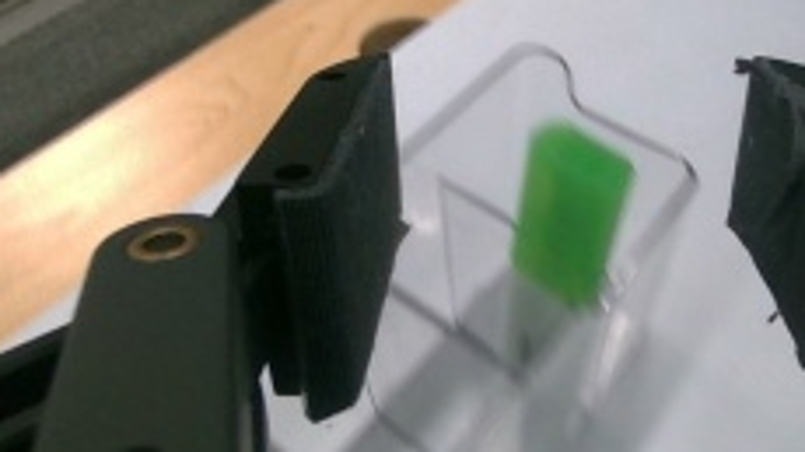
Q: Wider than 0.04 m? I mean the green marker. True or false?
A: False.
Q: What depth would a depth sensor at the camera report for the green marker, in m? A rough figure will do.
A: The green marker has a depth from the camera of 0.17 m.
